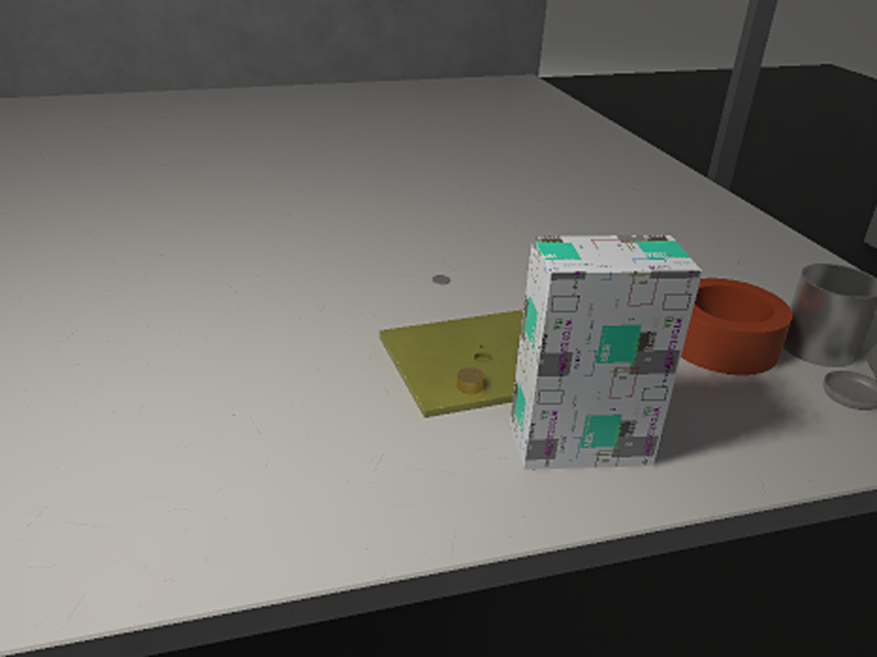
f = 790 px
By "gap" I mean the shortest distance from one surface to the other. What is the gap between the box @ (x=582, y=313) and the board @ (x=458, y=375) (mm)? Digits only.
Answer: 28
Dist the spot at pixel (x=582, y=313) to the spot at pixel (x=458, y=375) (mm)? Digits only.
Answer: 175
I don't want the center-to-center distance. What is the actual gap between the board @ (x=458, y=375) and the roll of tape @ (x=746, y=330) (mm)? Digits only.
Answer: 117
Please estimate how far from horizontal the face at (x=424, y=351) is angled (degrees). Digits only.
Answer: 0
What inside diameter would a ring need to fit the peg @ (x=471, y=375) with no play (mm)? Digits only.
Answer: 25
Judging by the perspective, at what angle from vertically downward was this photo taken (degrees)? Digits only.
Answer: 59
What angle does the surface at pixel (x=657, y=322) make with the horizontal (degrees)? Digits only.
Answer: 90
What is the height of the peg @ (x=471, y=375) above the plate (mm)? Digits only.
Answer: 12
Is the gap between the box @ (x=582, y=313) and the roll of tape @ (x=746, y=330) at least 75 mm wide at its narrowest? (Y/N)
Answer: Y
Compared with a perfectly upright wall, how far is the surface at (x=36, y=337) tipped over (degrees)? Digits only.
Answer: 90
